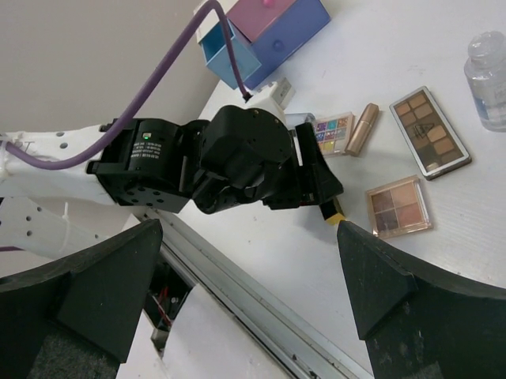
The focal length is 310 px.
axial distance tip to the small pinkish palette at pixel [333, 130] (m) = 0.31
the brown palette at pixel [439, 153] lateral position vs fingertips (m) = 0.22 right
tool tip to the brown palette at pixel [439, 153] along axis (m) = 0.19
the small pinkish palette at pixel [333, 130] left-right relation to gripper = right
